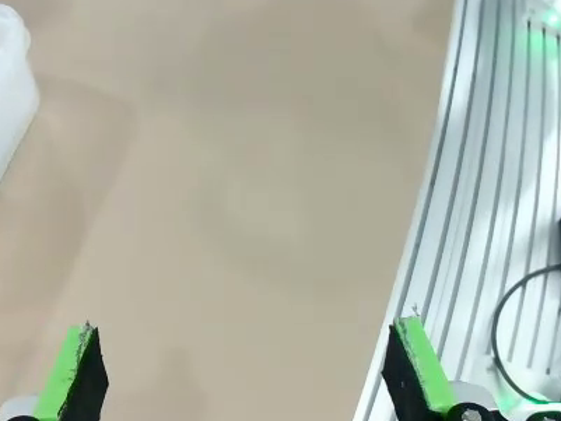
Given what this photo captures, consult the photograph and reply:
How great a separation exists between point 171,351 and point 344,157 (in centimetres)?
23.3

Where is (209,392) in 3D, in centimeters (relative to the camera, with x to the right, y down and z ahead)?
(-5.5, 14.2, 37.7)

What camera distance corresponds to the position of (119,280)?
0.41 meters

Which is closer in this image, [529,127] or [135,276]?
[135,276]

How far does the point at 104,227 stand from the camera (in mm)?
425

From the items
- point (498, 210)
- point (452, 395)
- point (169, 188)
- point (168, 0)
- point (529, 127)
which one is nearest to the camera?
point (452, 395)

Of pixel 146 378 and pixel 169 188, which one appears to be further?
pixel 169 188

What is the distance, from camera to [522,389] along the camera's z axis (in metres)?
0.52

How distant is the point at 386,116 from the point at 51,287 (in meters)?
0.35

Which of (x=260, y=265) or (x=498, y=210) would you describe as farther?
(x=498, y=210)

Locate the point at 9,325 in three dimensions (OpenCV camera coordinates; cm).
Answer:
(-23.2, 9.7, 38.4)

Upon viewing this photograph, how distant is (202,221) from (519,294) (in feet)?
1.33

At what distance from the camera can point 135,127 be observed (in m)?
0.47

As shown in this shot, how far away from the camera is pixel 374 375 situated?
534 mm

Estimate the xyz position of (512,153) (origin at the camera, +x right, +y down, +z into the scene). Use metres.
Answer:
(0.327, -0.083, 0.661)

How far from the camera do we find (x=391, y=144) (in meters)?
0.48

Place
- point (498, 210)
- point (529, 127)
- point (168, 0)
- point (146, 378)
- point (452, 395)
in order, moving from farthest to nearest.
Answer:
point (529, 127) → point (498, 210) → point (168, 0) → point (146, 378) → point (452, 395)

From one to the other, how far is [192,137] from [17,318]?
8.98 inches

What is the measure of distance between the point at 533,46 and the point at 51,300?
2.610 feet

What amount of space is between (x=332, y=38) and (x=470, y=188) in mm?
269

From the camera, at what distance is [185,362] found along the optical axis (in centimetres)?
38.5

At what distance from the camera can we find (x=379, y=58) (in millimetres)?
520

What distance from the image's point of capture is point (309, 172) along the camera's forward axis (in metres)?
0.46
